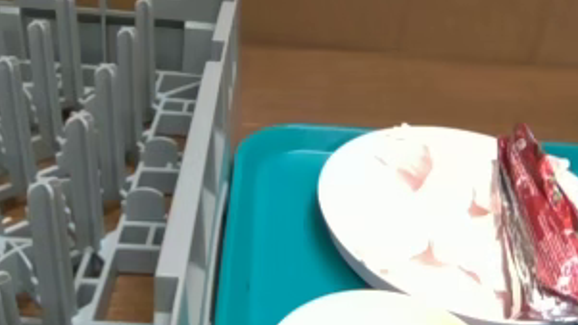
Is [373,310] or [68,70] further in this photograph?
[68,70]

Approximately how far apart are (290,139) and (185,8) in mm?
131

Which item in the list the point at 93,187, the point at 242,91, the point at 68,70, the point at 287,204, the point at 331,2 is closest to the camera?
the point at 93,187

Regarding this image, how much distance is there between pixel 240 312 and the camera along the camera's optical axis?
0.316m

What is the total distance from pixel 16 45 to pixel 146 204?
0.696 feet

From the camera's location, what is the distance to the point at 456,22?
1.998 ft

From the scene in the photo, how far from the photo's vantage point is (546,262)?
0.311 metres

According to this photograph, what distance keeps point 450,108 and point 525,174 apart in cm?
18.6

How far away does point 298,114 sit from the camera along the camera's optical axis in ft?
1.650

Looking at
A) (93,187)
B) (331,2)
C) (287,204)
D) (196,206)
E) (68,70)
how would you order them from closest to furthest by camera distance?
(196,206), (93,187), (287,204), (68,70), (331,2)

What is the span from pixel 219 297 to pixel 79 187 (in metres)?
0.086

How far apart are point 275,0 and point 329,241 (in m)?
0.298

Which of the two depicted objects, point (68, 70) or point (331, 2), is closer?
point (68, 70)

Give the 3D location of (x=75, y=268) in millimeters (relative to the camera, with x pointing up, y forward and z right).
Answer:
(-53, 320, -107)

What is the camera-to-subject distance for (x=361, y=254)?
0.347 metres

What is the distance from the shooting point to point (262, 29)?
1.990ft

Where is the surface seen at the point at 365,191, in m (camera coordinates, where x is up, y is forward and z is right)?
(-0.018, 0.398, 0.049)

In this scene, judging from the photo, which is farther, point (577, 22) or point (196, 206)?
point (577, 22)

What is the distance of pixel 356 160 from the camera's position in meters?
0.413

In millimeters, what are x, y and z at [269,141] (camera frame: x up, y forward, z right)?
(15, 437, -13)

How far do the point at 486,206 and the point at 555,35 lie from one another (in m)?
0.323

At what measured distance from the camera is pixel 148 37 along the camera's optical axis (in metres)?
0.433

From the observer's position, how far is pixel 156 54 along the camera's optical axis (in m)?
0.480
